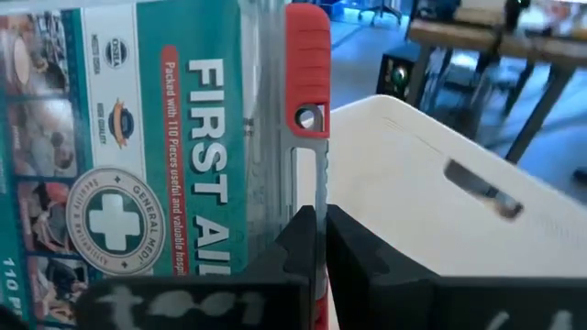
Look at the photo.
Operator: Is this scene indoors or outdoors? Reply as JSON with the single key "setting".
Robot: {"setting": "indoors"}
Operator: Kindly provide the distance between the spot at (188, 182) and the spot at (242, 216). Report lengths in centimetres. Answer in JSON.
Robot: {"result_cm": 2.2}
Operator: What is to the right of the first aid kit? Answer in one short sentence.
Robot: A white plastic bin is to the right of the first aid kit.
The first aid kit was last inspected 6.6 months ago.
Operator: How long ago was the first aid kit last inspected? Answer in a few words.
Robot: 6.6 months ago
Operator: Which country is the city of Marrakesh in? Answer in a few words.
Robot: Morocco
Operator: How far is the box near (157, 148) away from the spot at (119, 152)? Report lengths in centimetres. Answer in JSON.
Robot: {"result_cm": 1.5}
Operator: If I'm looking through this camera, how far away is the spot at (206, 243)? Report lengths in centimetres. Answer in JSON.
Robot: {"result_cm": 10.3}
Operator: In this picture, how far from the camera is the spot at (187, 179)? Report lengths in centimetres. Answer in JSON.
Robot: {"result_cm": 10.1}
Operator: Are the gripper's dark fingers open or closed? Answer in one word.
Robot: Closed
